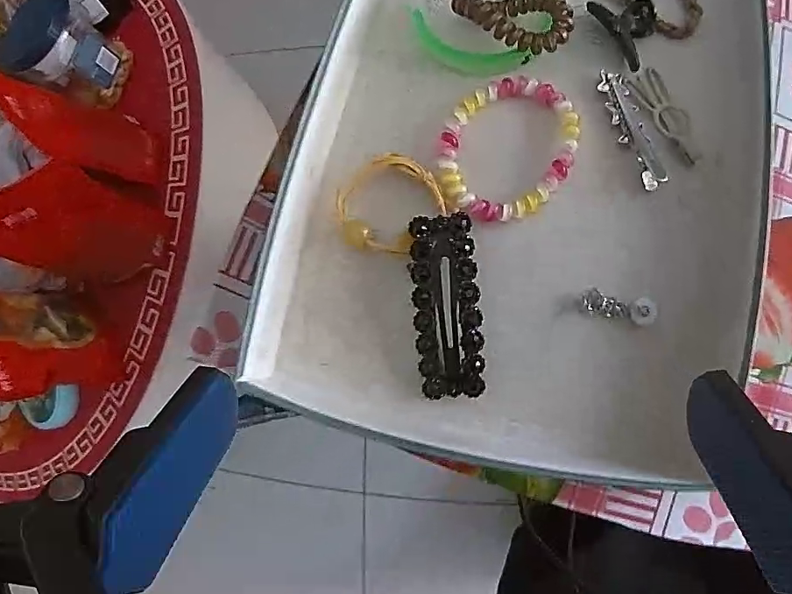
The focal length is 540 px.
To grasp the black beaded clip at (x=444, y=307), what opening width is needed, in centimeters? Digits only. 2.7
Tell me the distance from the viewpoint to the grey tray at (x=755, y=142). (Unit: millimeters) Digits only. 228
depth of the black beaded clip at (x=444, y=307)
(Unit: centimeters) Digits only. 22.7
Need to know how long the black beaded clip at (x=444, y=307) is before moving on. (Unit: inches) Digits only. 3.1
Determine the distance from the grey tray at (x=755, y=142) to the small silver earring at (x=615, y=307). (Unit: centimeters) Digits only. 10.4
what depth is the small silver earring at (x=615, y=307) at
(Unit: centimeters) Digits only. 23.2
